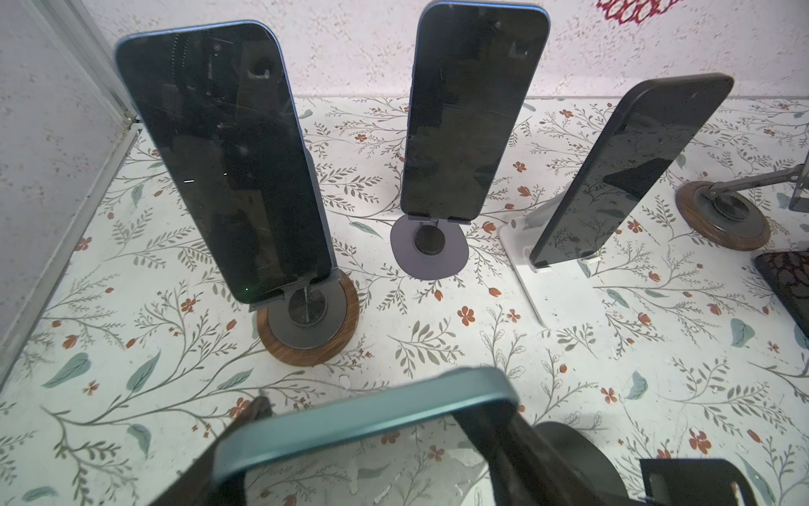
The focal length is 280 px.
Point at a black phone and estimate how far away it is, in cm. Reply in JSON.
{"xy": [478, 43], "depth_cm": 15.8}
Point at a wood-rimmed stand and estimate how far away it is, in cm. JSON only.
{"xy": [307, 325], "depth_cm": 24.9}
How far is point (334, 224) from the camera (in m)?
0.317
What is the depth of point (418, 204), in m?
0.250
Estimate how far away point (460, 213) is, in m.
0.252
